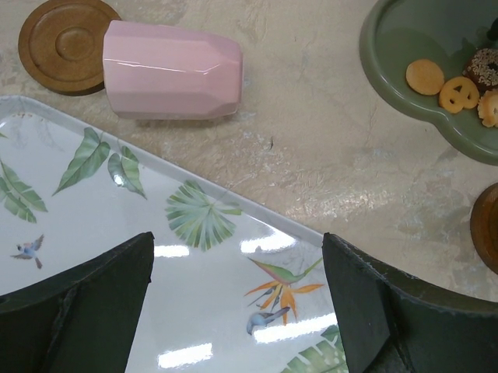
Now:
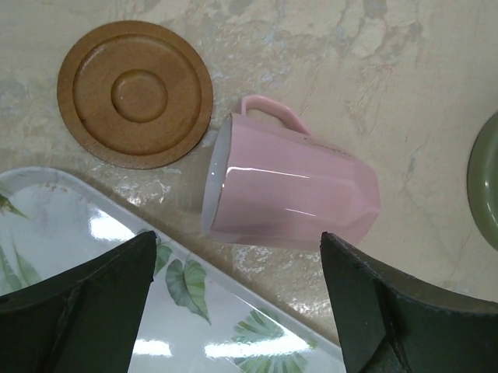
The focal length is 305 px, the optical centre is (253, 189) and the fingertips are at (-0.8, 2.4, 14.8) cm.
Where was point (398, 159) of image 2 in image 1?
[290, 55]
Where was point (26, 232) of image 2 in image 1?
[7, 147]
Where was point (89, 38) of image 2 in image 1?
[36, 12]
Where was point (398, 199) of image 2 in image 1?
[298, 85]
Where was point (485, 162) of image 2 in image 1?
[368, 39]
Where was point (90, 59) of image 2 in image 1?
[38, 25]
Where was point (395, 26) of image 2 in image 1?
out of view
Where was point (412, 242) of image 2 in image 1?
[319, 119]
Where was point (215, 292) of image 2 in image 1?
[148, 174]
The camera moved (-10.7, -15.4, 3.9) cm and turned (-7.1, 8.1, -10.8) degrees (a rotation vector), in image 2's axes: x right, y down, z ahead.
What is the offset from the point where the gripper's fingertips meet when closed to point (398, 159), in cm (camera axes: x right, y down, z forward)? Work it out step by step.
Same point in image 1: (290, 55)
Lens distortion: small
Without the rotation = (290, 55) rotated by (7.1, -8.1, 10.8) degrees = (277, 15)
Shift in y = 15 − 159 = -144 px
Pixels from centre = 15 − 189 = -174 px
Depth = (focal length × move down − pixels from centre × move ahead) ÷ shift = (305 × (-15.4) − (-174) × 3.9) ÷ (-144) = (-4697 − (-678.6)) ÷ (-144) = -4018.4 ÷ (-144) = 27.9 cm
Right of the camera = (x − centre x) × depth ÷ focal length = (398 − 253) × 27.9 ÷ 305 = 13.3 cm
Down from the camera = (y − centre y) × depth ÷ focal length = (159 − 189) × 27.9 ÷ 305 = -2.7 cm
From the fingertips = (right, down, depth) − fingertips = (13.3, -2.7, 27.9) − (-0.8, 2.4, 14.8) = (14.1, -5.1, 13.1) cm
If I closed now, would that point be between the fingertips? no
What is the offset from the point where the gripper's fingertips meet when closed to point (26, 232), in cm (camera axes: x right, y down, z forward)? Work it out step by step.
Same point in image 1: (7, 147)
Lens distortion: small
Without the rotation = (7, 147) rotated by (7.1, -8.1, 10.8) degrees = (-67, 40)
Shift in y = 40 − 232 = -192 px
Pixels from centre = 40 − 189 = -149 px
Depth = (focal length × move down − pixels from centre × move ahead) ÷ shift = (305 × (-15.4) − (-149) × 3.9) ÷ (-192) = (-4697 − (-581.1)) ÷ (-192) = -4115.9 ÷ (-192) = 21.4 cm
Right of the camera ≈ -16.2 cm
Down from the camera ≈ 3.1 cm
From the fingertips = (right, down, depth) − fingertips = (-16.2, 3.1, 21.4) − (-0.8, 2.4, 14.8) = (-15.4, 0.7, 6.6) cm
If I closed now, would that point be between the fingertips? no
